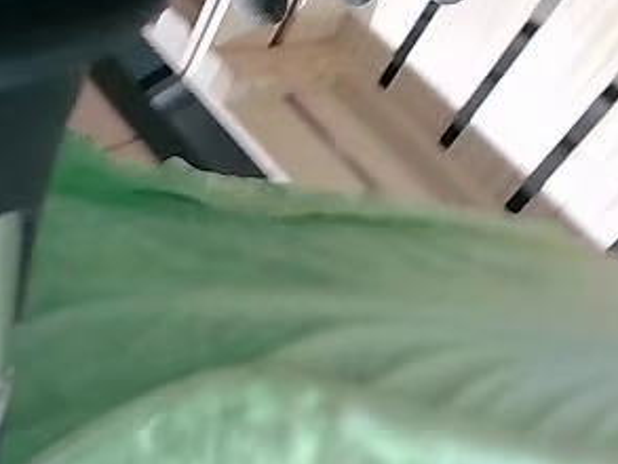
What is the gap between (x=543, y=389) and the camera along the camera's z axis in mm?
140

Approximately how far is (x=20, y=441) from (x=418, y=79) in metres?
0.523

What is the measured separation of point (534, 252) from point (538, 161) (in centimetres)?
40.6

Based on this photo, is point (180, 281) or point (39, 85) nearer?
point (39, 85)

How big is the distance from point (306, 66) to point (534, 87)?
19.3cm

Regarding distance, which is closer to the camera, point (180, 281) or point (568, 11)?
point (180, 281)

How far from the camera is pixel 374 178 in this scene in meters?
0.553

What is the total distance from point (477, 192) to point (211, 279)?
0.478 meters

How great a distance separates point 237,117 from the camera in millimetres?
543

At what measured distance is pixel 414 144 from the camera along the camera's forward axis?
0.582 metres

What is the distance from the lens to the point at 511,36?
52.1 cm

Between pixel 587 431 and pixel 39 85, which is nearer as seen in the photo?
pixel 39 85

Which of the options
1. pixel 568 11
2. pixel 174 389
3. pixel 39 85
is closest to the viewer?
pixel 39 85

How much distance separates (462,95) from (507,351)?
457 millimetres

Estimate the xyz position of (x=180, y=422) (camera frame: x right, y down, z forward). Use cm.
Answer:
(-2.0, 3.0, 11.7)

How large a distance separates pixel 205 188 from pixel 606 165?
0.434 m

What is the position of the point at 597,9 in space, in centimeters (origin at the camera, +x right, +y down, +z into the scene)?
(21.7, -16.7, 46.8)

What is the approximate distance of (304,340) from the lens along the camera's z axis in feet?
0.436

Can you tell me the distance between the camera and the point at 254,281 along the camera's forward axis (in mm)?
137

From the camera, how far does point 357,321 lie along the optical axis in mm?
135

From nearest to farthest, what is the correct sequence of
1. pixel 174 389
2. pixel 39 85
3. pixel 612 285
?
pixel 39 85
pixel 174 389
pixel 612 285

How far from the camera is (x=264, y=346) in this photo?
131 mm

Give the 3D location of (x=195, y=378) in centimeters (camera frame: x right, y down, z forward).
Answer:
(-1.9, 2.5, 12.2)
